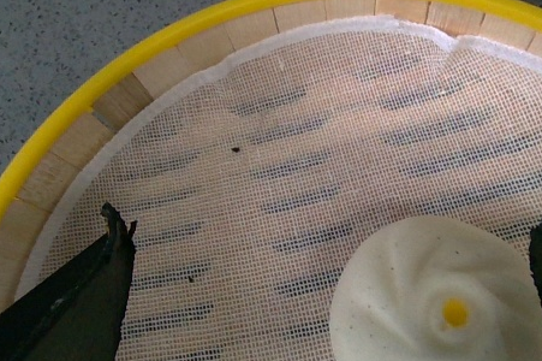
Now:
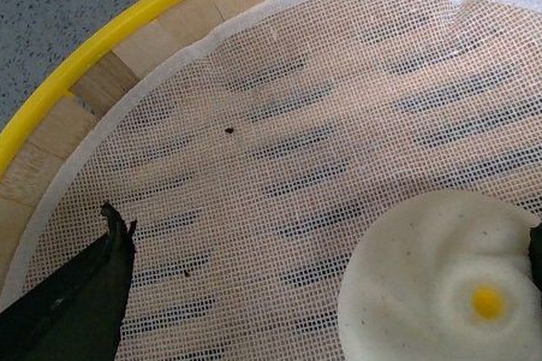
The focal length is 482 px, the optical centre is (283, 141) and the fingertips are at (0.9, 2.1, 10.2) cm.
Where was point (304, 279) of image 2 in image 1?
[299, 289]
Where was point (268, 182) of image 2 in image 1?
[270, 199]
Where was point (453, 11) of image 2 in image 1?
[443, 57]
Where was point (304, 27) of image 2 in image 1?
[309, 60]
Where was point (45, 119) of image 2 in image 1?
[66, 132]
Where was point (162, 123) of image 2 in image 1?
[173, 139]
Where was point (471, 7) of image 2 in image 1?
[459, 54]
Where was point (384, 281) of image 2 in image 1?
[371, 292]
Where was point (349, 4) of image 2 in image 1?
[351, 42]
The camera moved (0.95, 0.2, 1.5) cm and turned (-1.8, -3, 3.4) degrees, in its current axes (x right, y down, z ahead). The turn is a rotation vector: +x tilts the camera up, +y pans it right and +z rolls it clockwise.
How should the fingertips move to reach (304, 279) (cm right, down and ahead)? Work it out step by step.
Match in image 1: (299, 289)
Lens distortion: small
Without the rotation = (299, 289) rotated by (1.8, 3, -3.4) degrees = (332, 271)
Parallax in x = 332 − 304 = 28 px
Pixels from centre = 332 − 283 = 49 px
Depth = (focal length × move right − pixels from centre × move ahead) / parallax = (482 × 0.95 − 49 × 1.5) / 28 = (457.9 − 73.5) / 28 = 384.4 / 28 = 13.7 cm
Right of the camera = (x − centre x) × depth / focal length = (304 − 283) × 13.7 / 482 = 0.6 cm
Down from the camera = (y − centre y) × depth / focal length = (279 − 141) × 13.7 / 482 = 3.9 cm
Offset = (right, down, depth) − fingertips = (0.6, 3.9, 13.7) − (0.9, 2.1, 10.2) = (-0.3, 1.8, 3.5) cm
Between the fingers? no
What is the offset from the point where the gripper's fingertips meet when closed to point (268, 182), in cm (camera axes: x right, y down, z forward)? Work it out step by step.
Match in image 1: (270, 199)
Lens distortion: small
Without the rotation = (270, 199) rotated by (1.8, 3, -3.4) degrees = (298, 184)
Parallax in x = 298 − 268 = 30 px
Pixels from centre = 298 − 283 = 15 px
Depth = (focal length × move right − pixels from centre × move ahead) / parallax = (482 × 0.95 − 15 × 1.5) / 30 = (457.9 − 22.5) / 30 = 435.4 / 30 = 14.5 cm
Right of the camera = (x − centre x) × depth / focal length = (268 − 283) × 14.5 / 482 = -0.5 cm
Down from the camera = (y − centre y) × depth / focal length = (182 − 141) × 14.5 / 482 = 1.2 cm
Offset = (right, down, depth) − fingertips = (-0.5, 1.2, 14.5) − (0.9, 2.1, 10.2) = (-1.4, -0.9, 4.3) cm
Between the fingers? no
